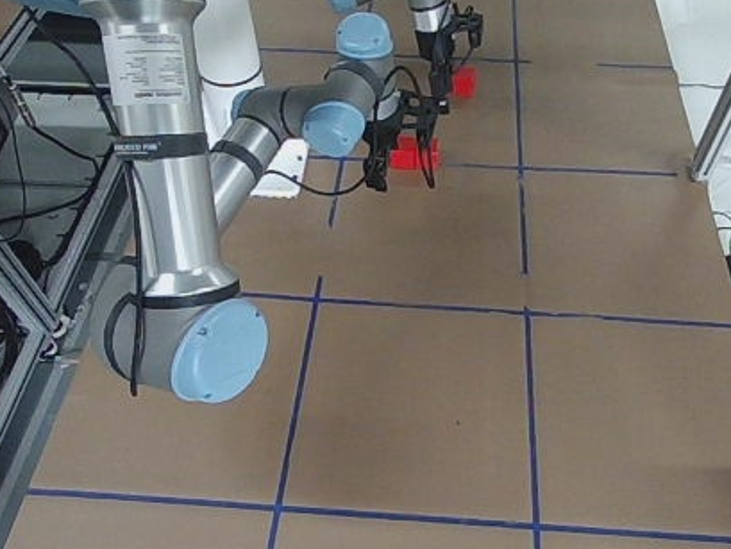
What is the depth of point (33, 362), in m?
2.05
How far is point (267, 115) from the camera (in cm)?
93.7
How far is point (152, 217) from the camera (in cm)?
66.3
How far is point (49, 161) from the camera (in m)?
2.54
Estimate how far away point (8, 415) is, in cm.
193.5
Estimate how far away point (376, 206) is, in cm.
139.8
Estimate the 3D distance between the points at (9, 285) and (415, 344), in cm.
138.5
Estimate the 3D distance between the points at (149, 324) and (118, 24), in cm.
28.7
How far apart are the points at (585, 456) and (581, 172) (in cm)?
68.1
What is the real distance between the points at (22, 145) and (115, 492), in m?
2.14
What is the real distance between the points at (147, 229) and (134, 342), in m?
0.13
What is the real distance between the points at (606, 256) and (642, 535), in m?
0.56
